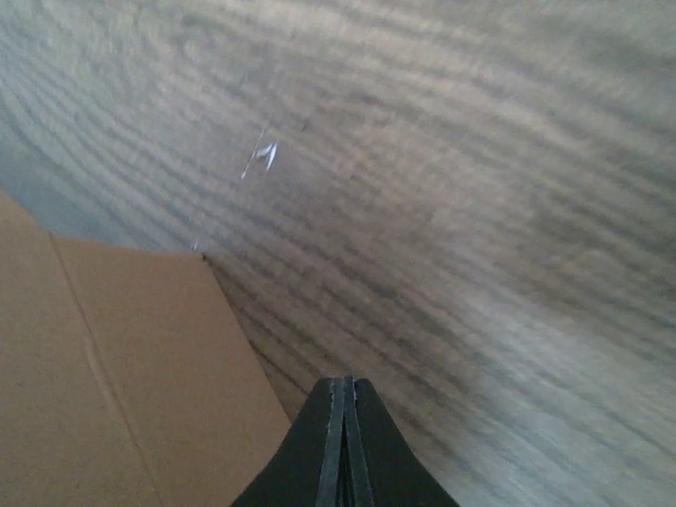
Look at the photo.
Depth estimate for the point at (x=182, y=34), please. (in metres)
0.219 metres
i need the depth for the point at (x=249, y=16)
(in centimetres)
20.0 centimetres
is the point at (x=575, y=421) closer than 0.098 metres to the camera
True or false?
false
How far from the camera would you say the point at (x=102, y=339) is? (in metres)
0.126 metres
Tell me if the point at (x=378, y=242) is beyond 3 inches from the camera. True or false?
true
